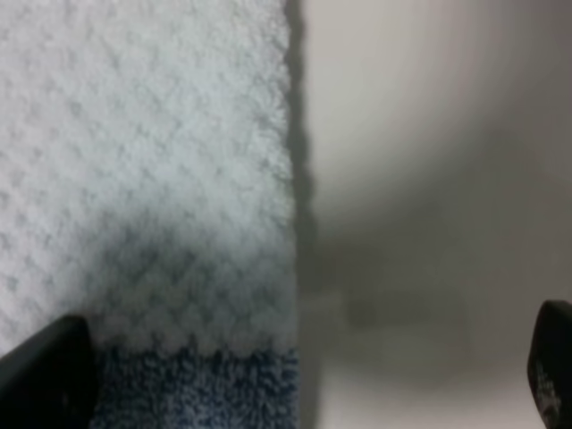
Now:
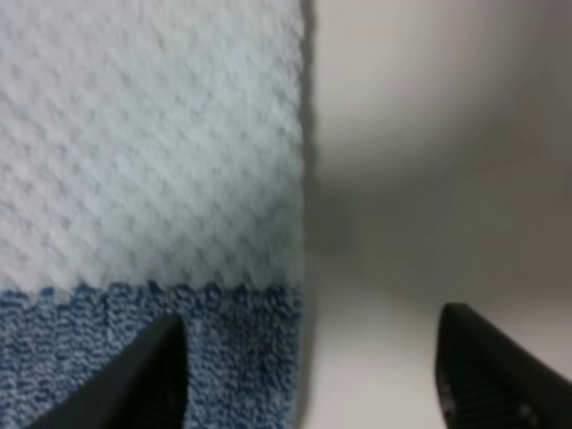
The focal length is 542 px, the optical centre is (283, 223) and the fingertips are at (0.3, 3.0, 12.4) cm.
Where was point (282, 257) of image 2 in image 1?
[268, 317]
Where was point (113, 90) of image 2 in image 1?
[60, 122]
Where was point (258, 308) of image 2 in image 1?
[241, 380]
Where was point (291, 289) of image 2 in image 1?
[280, 356]
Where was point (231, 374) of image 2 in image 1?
out of view
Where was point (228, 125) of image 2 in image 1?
[200, 159]
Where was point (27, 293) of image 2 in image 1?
out of view
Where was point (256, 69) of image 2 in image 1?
[230, 90]
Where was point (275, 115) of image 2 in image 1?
[256, 145]
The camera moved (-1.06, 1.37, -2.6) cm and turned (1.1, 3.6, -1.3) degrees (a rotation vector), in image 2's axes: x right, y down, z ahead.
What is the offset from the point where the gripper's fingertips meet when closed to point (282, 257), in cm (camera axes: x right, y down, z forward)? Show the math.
Match in image 1: (268, 317)
Lens distortion: small
Without the rotation = (268, 317) rotated by (-1.1, -3.6, 1.3) degrees = (231, 327)
Shift in y = 327 − 257 = 70 px
Pixels from centre = 327 − 223 = 104 px
Depth = (focal length × move down − pixels from centre × move ahead) ÷ shift = (542 × 1.37 − 104 × (-2.6)) ÷ 70 = (742.54 − (-270.4)) ÷ 70 = 1012.94 ÷ 70 = 14.5 cm
Right of the camera = (x − centre x) × depth ÷ focal length = (282 − 283) × 14.5 ÷ 542 = 0.0 cm
Down from the camera = (y − centre y) × depth ÷ focal length = (257 − 223) × 14.5 ÷ 542 = 0.9 cm
From the fingertips = (right, down, depth) − fingertips = (0.0, 0.9, 14.5) − (0.3, 3.0, 12.4) = (-0.3, -2.1, 2.1) cm
Between the fingers? no
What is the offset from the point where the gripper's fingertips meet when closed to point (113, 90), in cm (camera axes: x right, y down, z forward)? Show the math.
Match in image 1: (60, 122)
Lens distortion: small
Without the rotation = (60, 122) rotated by (-1.1, -3.6, 1.3) degrees = (22, 124)
Shift in x = 22 − 113 = -91 px
Pixels from centre = 22 − 283 = -261 px
Depth = (focal length × move right − pixels from centre × move ahead) ÷ shift = (542 × (-1.06) − (-261) × (-2.6)) ÷ (-91) = (-574.52 − 678.6) ÷ (-91) = -1253.12 ÷ (-91) = 13.8 cm
Right of the camera = (x − centre x) × depth ÷ focal length = (113 − 283) × 13.8 ÷ 542 = -4.3 cm
Down from the camera = (y − centre y) × depth ÷ focal length = (90 − 223) × 13.8 ÷ 542 = -3.4 cm
From the fingertips = (right, down, depth) − fingertips = (-4.3, -3.4, 13.8) − (0.3, 3.0, 12.4) = (-4.6, -6.4, 1.4) cm
Between the fingers? no
